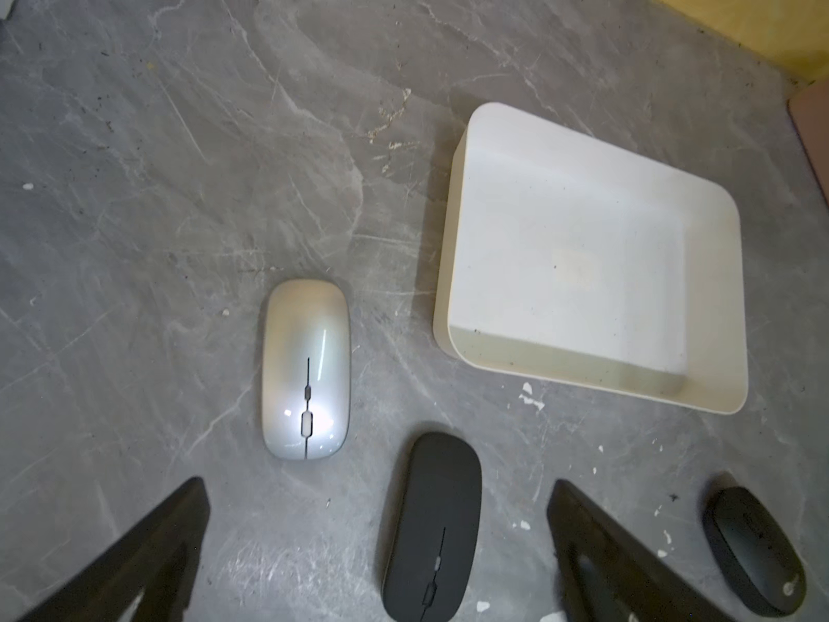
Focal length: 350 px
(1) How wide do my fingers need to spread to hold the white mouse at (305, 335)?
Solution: 5.6 centimeters.
